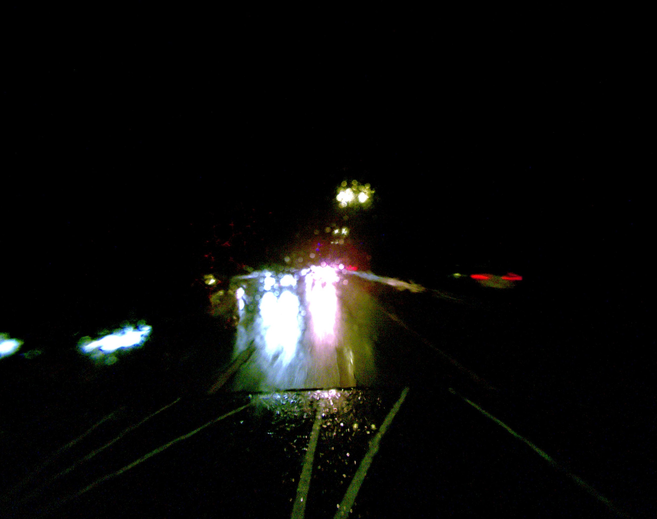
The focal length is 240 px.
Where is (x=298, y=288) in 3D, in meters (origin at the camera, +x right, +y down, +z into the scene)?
(-2.24, 2.18, 18.16)

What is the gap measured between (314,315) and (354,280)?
17.0m

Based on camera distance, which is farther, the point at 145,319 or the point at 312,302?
the point at 312,302

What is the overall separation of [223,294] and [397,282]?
32.2ft

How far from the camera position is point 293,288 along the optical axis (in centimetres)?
1726

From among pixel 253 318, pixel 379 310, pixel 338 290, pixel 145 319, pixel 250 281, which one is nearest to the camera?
pixel 145 319

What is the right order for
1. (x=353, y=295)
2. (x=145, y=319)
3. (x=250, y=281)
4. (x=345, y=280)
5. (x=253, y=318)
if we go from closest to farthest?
(x=145, y=319) → (x=253, y=318) → (x=353, y=295) → (x=345, y=280) → (x=250, y=281)

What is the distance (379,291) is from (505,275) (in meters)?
6.49

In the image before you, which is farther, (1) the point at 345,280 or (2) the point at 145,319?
(1) the point at 345,280

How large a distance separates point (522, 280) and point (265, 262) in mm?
49969

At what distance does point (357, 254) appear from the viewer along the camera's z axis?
1211 inches

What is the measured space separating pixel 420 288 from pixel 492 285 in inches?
117

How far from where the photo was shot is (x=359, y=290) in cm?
1545

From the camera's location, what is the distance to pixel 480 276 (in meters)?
10.5

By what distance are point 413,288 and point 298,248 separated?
7001 cm

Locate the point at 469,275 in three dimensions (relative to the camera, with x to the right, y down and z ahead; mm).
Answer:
(6396, 721, 11038)

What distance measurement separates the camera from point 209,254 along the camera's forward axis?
50019 millimetres

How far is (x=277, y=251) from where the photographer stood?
1976 inches

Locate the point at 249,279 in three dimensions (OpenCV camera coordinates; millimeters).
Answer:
(-10174, 2503, 30872)

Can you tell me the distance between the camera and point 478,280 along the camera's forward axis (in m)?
10.4

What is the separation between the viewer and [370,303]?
1032 centimetres

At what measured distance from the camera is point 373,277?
20.0 meters
